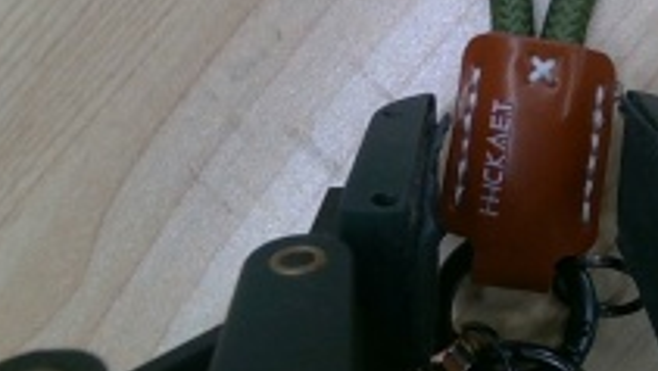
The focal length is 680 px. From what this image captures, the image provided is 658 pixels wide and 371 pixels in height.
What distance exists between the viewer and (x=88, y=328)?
0.139 metres

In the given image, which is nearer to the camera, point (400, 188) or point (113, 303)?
point (400, 188)

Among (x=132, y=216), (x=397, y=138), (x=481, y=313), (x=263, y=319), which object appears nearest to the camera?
(x=263, y=319)

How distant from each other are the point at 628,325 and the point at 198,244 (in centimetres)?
7.7

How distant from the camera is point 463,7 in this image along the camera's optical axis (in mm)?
113

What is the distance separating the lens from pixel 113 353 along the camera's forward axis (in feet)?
0.454

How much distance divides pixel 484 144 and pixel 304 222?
4.6 centimetres

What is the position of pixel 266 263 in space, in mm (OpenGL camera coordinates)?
(-6, -8, -73)

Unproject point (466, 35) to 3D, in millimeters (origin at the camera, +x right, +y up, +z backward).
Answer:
(24, 26, -113)

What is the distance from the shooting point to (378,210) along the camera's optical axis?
73mm

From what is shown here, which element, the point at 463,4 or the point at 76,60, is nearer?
the point at 463,4

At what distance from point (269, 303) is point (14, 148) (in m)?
0.092

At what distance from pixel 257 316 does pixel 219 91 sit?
0.069 metres

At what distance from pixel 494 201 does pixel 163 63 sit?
7.1cm

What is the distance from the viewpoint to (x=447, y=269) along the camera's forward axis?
0.307 ft

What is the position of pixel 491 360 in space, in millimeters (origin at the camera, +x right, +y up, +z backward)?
(22, -24, -91)

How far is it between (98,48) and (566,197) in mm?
91

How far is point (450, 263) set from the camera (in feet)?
0.306

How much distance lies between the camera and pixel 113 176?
0.443 ft

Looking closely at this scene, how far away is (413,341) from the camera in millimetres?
77

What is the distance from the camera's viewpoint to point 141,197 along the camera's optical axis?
134 mm

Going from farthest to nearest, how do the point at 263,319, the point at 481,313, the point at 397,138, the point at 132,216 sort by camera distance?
the point at 132,216 > the point at 481,313 > the point at 397,138 > the point at 263,319

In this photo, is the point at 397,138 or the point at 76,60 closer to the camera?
the point at 397,138
